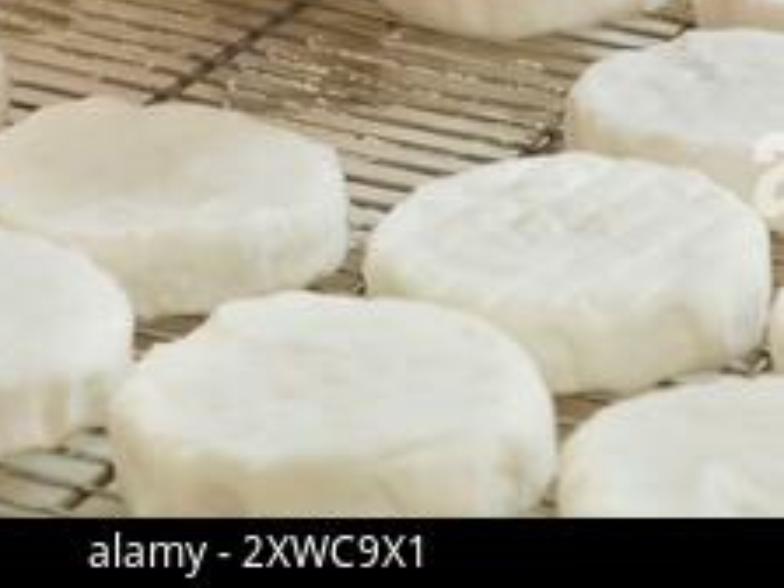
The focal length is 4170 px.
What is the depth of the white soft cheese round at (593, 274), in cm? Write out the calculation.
Edge pixels: (363, 274), (772, 274)
Actual size ≈ 11.3 cm
Apparent size = 772 - 363 = 409 px
Distance from the camera = focal length * actual size / apparent size = 4170 * 11.3 / 409 = 115.2 cm
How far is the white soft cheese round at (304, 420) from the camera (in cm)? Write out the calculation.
Edge pixels: (108, 417), (555, 417)
Actual size ≈ 11.3 cm
Apparent size = 555 - 108 = 447 px
Distance from the camera = focal length * actual size / apparent size = 4170 * 11.3 / 447 = 105.4 cm
